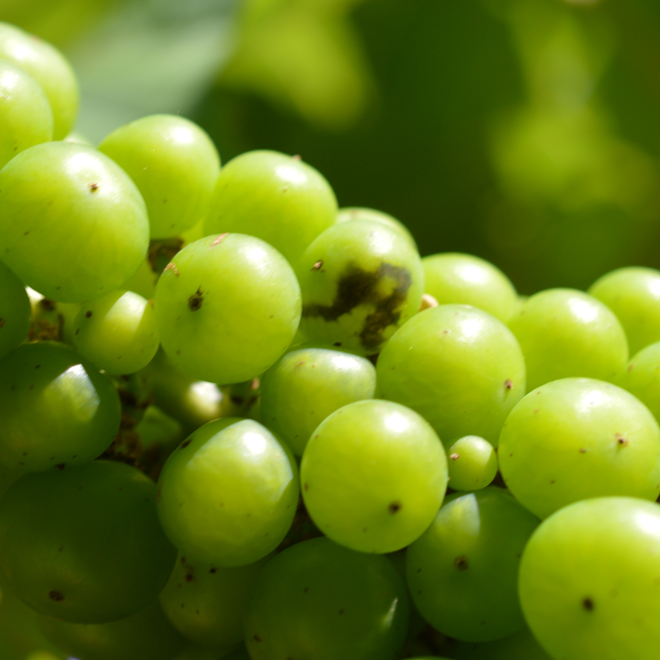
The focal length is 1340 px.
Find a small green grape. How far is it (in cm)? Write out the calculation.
Pixel: (373, 476)
Edge pixels: (360, 550), (387, 401)
Apparent size = √((387 - 360)² + (550 - 401)²) = 151 px
Real size ≈ 1.2 cm
Distance = focal length · real size / apparent size = 1340 · 1.2 / 151 = 10.6 cm
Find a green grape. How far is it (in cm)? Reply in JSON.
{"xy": [83, 543], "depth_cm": 10.8}
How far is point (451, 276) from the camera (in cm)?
13.0
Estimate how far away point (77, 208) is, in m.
0.11
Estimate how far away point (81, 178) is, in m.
0.11
